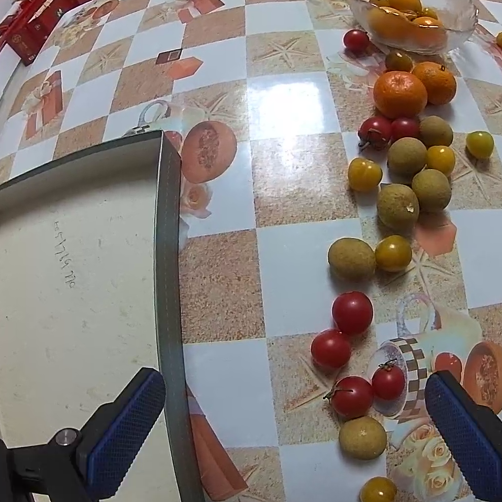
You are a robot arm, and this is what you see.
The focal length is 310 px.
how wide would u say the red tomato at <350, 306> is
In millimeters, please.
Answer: 22 millimeters
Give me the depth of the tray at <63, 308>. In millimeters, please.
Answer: 180 millimeters
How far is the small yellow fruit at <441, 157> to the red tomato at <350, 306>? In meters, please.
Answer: 0.114 meters
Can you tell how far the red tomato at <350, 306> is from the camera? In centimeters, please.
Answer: 16.3 centimeters
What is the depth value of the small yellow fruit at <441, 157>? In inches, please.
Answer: 6.9 inches
